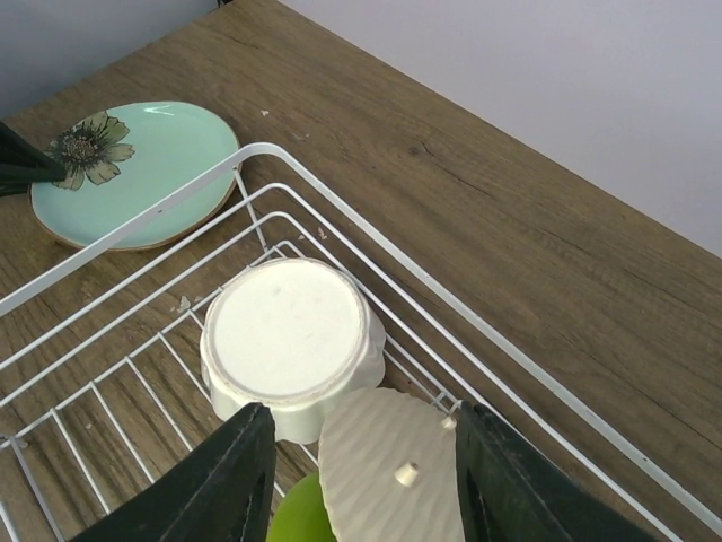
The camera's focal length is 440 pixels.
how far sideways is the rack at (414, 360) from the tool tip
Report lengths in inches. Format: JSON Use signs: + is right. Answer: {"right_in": 1.6}
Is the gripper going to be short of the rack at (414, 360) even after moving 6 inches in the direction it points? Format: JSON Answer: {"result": true}
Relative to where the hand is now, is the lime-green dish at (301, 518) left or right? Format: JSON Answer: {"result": "left"}
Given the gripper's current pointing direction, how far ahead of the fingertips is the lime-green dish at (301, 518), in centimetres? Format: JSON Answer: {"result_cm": 7.6}
